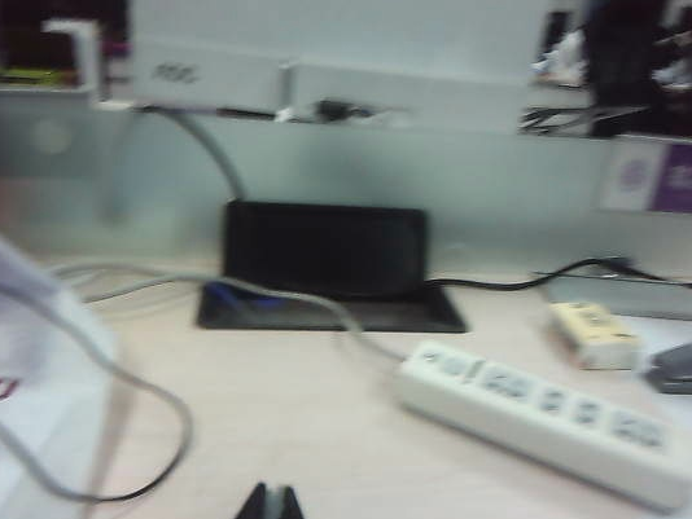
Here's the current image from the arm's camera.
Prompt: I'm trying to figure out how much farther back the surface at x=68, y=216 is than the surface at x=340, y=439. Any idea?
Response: 21.7 cm

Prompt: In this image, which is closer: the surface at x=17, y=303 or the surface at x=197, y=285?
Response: the surface at x=17, y=303

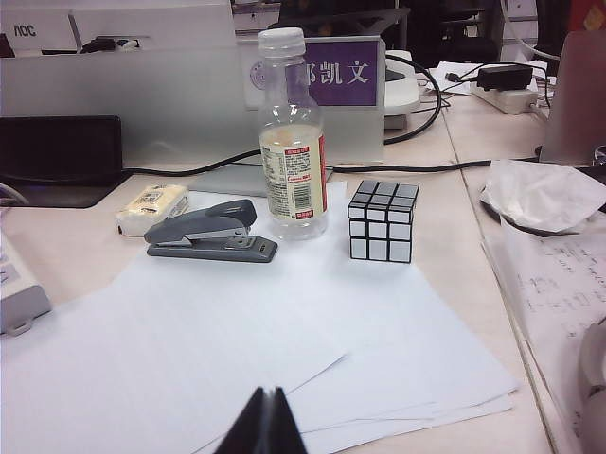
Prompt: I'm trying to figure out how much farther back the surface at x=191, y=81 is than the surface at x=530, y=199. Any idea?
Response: 15.6 cm

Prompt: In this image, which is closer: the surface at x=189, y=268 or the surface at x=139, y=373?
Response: the surface at x=139, y=373

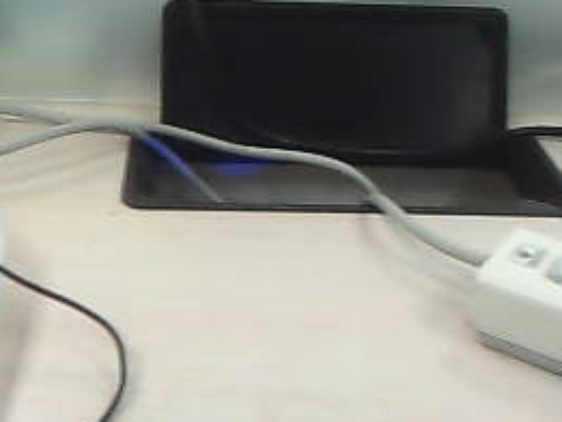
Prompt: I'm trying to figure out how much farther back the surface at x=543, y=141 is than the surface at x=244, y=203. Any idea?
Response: 10.3 cm

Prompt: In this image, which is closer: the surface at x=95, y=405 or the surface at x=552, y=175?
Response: the surface at x=95, y=405

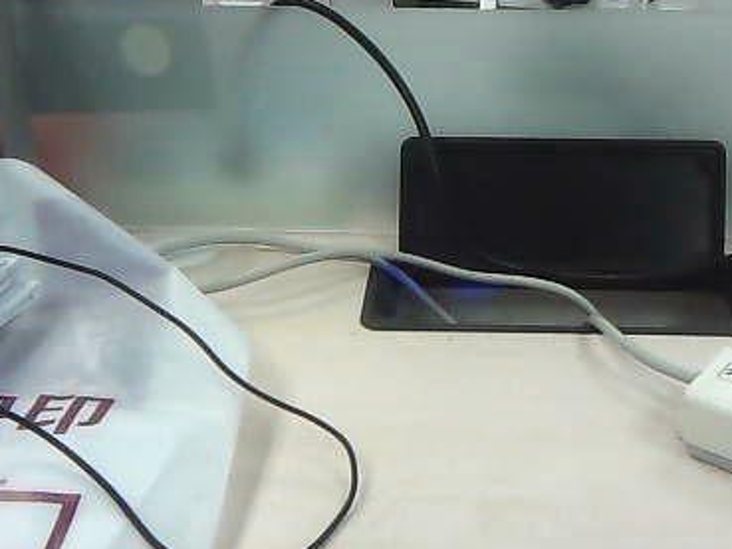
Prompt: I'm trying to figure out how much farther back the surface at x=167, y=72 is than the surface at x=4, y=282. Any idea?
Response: 18.7 cm

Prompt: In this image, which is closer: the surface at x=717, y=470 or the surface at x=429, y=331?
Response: the surface at x=717, y=470

